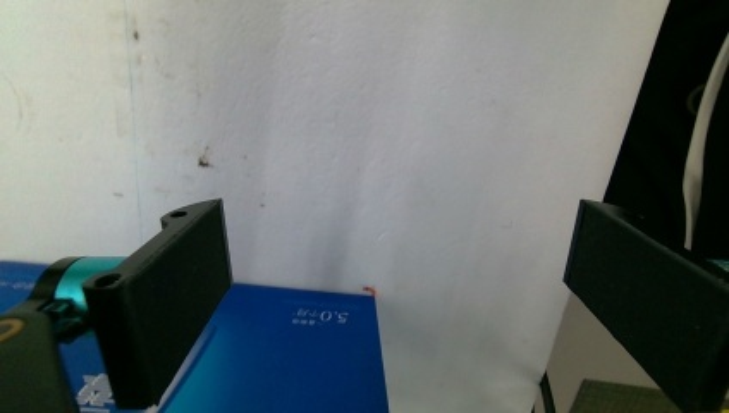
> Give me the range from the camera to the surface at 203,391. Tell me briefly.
Around 16.5 centimeters.
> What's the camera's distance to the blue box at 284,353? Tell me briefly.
That's 19.5 centimeters.
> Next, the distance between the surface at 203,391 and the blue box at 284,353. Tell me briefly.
Roughly 4.2 centimeters.
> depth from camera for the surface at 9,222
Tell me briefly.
I'd estimate 23.0 centimeters.
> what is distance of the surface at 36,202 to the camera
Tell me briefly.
Maybe 22.6 centimeters.
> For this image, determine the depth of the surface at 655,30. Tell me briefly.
It's roughly 21.8 centimeters from the lens.
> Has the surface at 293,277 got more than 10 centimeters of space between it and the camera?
yes
